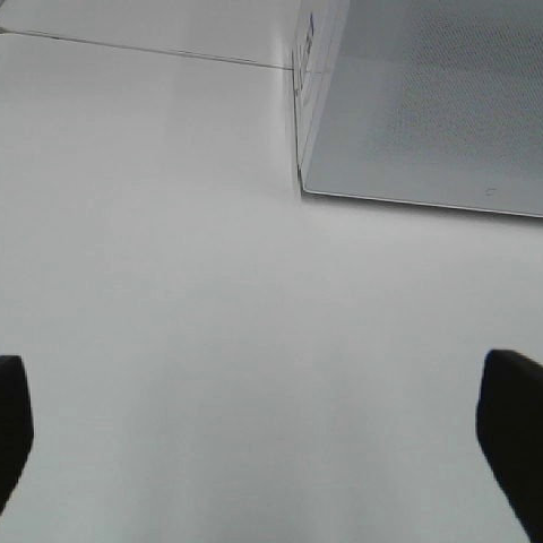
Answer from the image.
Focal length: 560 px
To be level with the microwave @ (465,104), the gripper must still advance 0.36 metres.
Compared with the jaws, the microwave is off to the right.
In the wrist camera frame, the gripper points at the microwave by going up.
